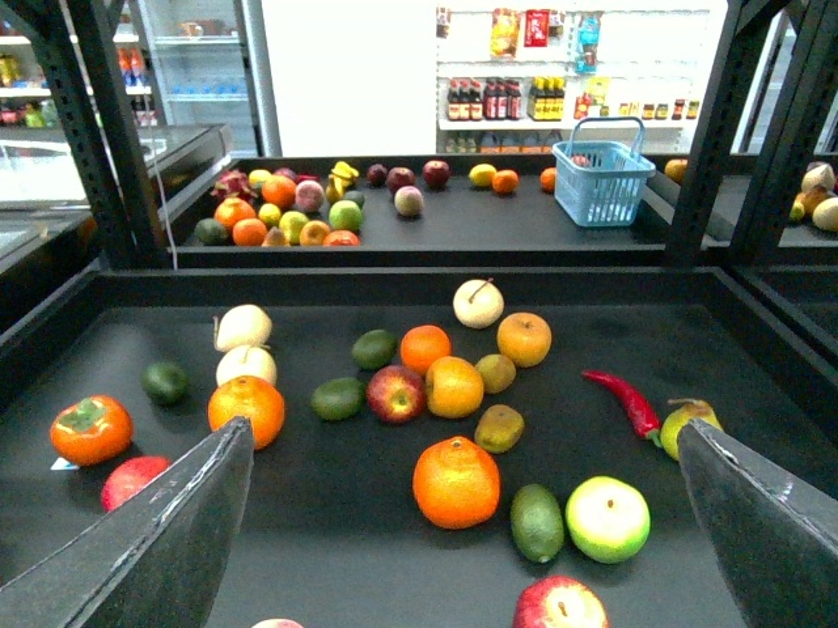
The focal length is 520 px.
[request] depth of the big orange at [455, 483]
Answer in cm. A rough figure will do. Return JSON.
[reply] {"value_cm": 54}
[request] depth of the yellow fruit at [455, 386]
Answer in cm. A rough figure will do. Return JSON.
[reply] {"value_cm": 70}
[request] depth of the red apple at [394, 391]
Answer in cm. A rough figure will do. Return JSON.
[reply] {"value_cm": 69}
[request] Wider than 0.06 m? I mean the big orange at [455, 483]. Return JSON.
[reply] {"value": true}
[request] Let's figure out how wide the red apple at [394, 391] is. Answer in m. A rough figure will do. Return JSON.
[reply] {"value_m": 0.08}
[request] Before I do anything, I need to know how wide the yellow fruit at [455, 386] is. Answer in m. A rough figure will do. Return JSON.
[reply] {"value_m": 0.08}
